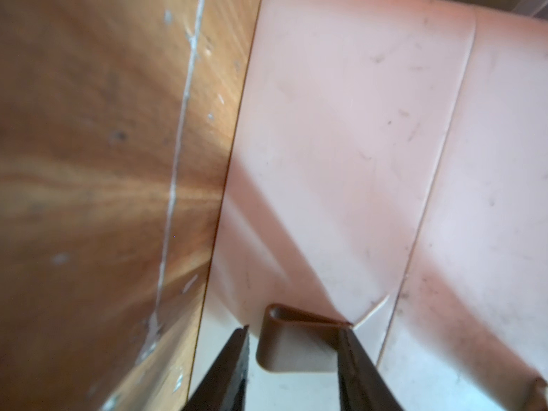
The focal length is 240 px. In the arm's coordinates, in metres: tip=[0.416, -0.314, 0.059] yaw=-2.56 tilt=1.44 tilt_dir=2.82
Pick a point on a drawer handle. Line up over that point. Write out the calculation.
Drawer handle: at (295, 353)
Where the gripper would land: (289, 339)
Offset right in the picture ≈ -0.001 m
Offset up in the picture ≈ 0.008 m (as if seen from straight overhead; perspective puts the point's pixel below the landing spot)
Picture right, in the arm's axes = (cos(yaw), sin(yaw)) = (cos(-2.56), sin(-2.56)) = (-0.836, -0.549)
Picture up, in the arm's axes = (-sin(yaw), cos(yaw)) = (0.549, -0.836)
Move = offset right · picture right + offset up · picture up = -0.001 · (-0.836, -0.549) + 0.008 · (0.549, -0.836) = (0.005, -0.006) m
Target = tip + move = (0.416, -0.314) + (0.005, -0.006) = (0.421, -0.320) m
Distance to move = √(0.005² + (-0.006)²) = 0.008 m
Already lined up (within 0.02 m)? 0.008 < 0.02, so yes
